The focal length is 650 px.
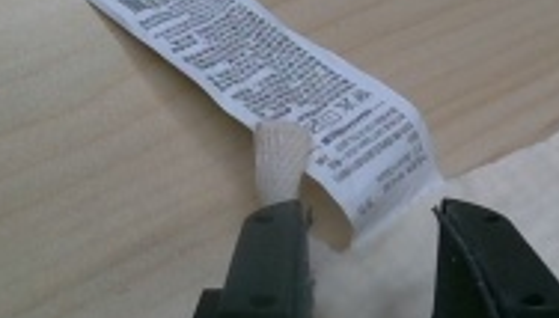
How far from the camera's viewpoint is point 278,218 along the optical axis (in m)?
0.09

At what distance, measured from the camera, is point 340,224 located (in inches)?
4.65

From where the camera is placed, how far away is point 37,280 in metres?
0.11

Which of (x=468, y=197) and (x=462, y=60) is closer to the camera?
(x=468, y=197)

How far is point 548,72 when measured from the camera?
0.17 metres

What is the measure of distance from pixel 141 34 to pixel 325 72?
0.04 meters

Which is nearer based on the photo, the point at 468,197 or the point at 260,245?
the point at 260,245

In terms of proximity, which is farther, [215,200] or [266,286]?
[215,200]

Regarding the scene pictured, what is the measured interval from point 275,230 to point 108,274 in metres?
0.04

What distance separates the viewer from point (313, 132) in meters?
0.12

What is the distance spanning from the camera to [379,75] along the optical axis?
15.9 centimetres

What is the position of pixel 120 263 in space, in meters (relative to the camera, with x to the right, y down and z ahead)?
(-0.029, 0.019, 0.117)

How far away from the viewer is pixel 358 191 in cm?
11.0

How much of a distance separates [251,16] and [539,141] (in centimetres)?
7.7

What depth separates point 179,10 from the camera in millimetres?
158

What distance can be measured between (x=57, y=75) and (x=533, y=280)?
0.11 meters

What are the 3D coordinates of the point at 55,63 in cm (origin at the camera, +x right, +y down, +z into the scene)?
(-4.7, -2.0, 14.1)

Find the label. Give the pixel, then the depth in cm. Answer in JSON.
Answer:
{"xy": [275, 81], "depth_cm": 14.5}
